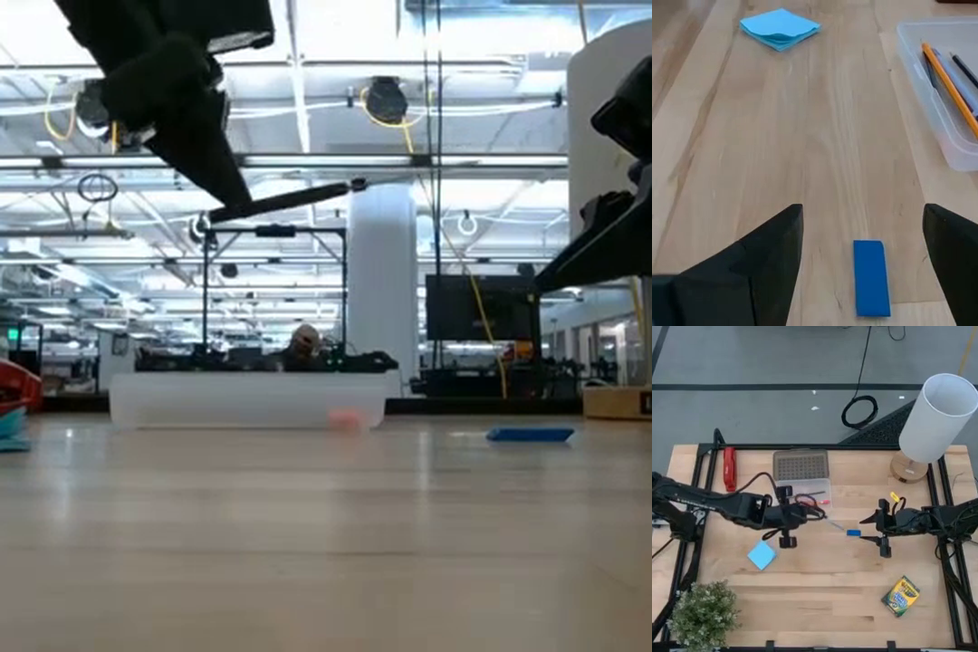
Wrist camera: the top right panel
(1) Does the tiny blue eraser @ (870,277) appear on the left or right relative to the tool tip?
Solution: right
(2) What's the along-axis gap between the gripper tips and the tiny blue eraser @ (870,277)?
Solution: around 5.2 cm
